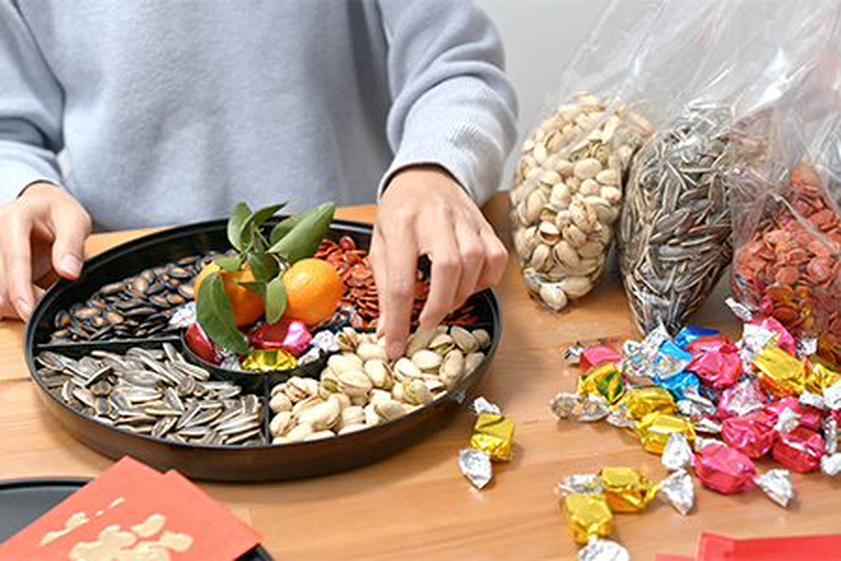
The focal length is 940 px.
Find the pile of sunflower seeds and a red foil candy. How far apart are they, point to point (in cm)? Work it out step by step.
Pile of sunflower seeds: pixel (154, 395), depth ≈ 59.6 cm
Red foil candy: pixel (724, 468), depth ≈ 53.8 cm
Gap across the image ≈ 34.4 cm
Depth gap = 59.6 - 53.8 = 5.8 cm
Total distance = √(gap across the image² + depth gap²) = √(34.4² + 5.8²) = 34.9 cm
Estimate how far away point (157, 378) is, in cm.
61.2
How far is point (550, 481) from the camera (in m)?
0.554
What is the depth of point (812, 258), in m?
0.596
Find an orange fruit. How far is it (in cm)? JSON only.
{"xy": [236, 292], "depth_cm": 65.2}
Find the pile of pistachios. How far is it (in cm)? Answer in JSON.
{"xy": [374, 382], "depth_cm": 60.9}
